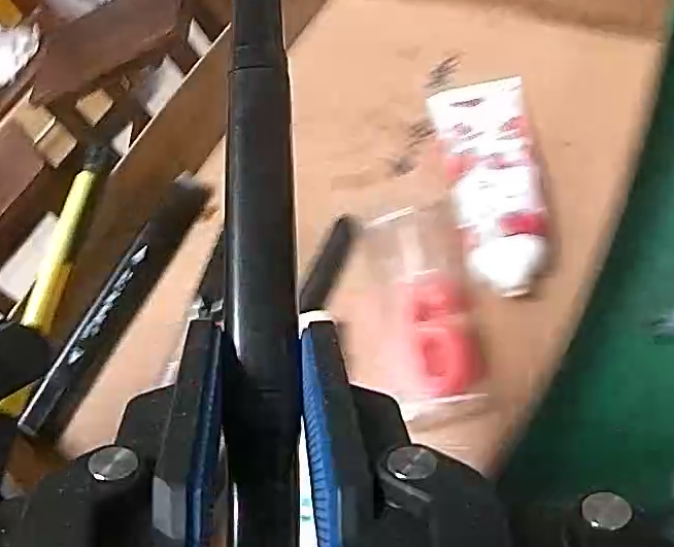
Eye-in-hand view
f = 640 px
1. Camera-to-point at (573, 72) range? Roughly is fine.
About 257 millimetres from the camera.
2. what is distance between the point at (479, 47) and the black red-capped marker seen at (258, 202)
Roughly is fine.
Best guess: 198 millimetres.
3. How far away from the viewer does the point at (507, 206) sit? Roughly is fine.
Maybe 219 millimetres.
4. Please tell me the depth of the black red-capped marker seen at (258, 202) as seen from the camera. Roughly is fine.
Its depth is about 128 millimetres.
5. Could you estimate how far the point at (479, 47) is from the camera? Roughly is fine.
Close to 282 millimetres.
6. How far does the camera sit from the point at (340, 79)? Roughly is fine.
Looks like 307 millimetres.
